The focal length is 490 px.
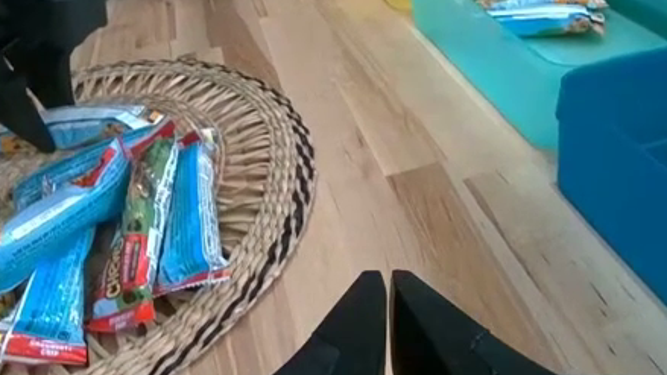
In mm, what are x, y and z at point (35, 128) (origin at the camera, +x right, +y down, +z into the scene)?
(-198, -39, 325)

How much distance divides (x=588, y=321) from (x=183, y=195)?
9.10 inches

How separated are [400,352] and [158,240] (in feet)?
0.718

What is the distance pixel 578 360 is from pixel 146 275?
8.56 inches

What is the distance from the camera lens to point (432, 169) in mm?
339

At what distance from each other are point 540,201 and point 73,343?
27.0cm

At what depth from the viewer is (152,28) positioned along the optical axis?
1.820 ft

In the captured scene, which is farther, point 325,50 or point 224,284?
point 325,50

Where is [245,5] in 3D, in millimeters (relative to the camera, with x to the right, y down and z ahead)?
(-104, -215, 590)

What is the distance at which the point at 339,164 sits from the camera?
35.5cm

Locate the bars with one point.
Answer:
(72, 234)

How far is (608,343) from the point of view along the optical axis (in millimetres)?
229

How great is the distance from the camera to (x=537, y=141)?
1.087 feet

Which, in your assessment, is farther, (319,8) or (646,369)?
(319,8)

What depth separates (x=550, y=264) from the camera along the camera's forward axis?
26.8 centimetres

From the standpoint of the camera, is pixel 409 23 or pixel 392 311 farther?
pixel 409 23

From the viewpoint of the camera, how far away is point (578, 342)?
23.2 centimetres

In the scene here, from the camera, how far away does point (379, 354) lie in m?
0.067
